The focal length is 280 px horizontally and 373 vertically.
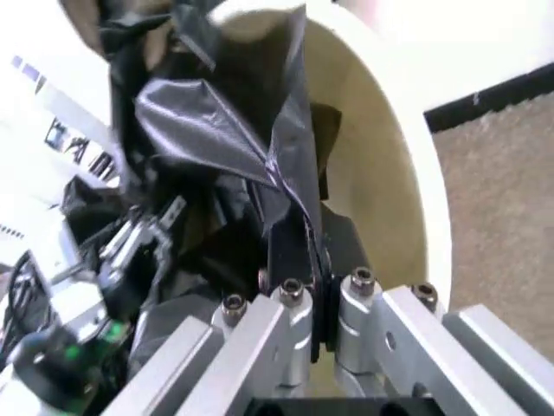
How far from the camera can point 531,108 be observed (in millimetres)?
517

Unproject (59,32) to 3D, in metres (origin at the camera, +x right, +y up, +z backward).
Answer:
(-0.434, 0.271, -0.562)

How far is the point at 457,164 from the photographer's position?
56.7cm

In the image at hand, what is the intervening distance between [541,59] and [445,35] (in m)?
0.17

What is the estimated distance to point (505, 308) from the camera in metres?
0.45

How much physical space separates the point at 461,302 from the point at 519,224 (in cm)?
13.9

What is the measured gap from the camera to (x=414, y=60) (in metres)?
0.51

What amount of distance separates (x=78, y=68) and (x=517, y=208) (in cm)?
90.5

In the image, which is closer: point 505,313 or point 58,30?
point 505,313

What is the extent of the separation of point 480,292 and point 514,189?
0.15m

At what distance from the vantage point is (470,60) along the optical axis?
0.49 metres

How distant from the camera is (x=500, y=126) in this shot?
539mm

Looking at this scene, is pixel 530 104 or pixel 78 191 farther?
pixel 78 191

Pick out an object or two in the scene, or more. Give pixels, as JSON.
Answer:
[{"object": "bin wall", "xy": [389, 174]}, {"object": "bag", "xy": [217, 120]}]

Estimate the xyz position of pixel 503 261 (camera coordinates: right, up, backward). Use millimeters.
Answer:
(389, -63, -473)

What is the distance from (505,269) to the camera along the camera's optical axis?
1.536ft

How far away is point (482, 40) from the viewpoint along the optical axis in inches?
18.27
